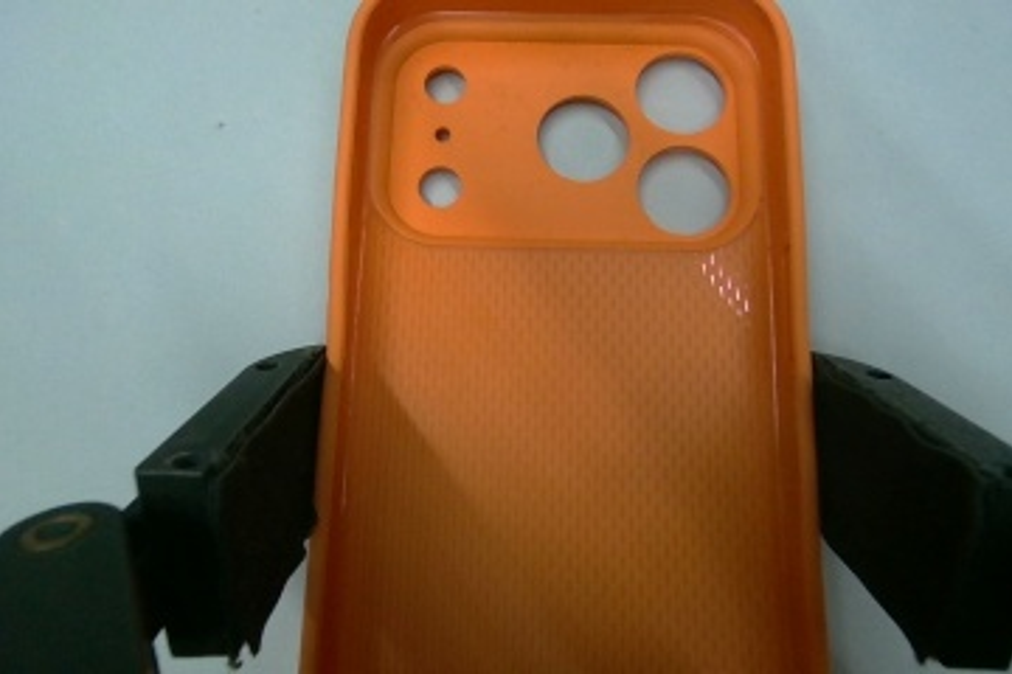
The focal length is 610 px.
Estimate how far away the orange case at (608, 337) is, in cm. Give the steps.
Physical size: about 6.6 cm
Opposite edges: (330, 337), (805, 337)
Apparent size = 805 - 330 = 475 px
Distance = focal length * physical size / apparent size = 610 * 6.6 / 475 = 8.5 cm
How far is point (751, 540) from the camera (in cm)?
8.3
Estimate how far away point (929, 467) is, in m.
0.063
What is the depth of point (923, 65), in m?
0.116
